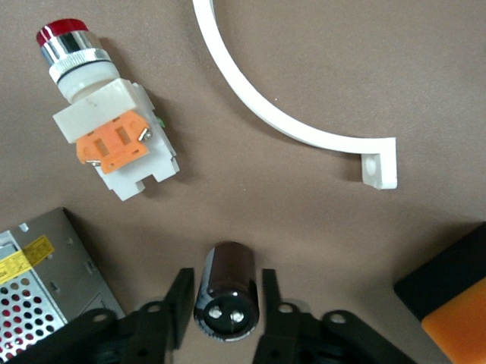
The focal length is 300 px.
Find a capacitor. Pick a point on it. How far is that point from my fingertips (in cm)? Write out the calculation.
Where the fingertips would meet: pixel (226, 296), depth ≈ 16.4 cm
Capacitor: pixel (226, 314), depth ≈ 12.9 cm
Forward = object depth - fingertip depth = 12.9 - 16.4 = -3.5 cm
Right of the fingertips ≈ 0.2 cm
Down from the fingertips ≈ -0.5 cm
Total distance = √(forward² + right² + down²) = √((-3.5)² + 0.2² + (-0.5)²) = 3.5 cm
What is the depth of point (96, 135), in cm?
13.0
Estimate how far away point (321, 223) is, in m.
0.171
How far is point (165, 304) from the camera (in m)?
0.122
